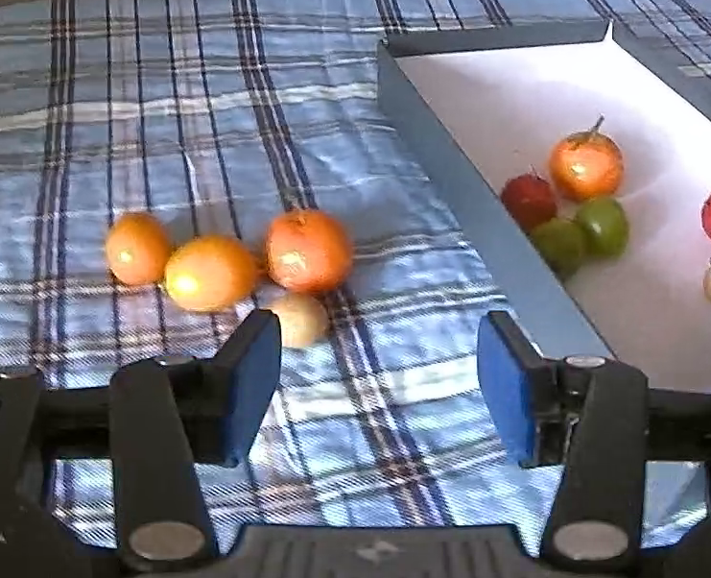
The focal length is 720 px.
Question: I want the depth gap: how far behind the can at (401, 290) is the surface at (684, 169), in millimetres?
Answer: I can't spot any can.

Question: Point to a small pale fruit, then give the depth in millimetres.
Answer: (300, 320), 283 mm

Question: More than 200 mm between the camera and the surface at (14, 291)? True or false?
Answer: True.

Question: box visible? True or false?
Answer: True.

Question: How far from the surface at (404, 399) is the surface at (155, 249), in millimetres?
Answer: 122 mm.

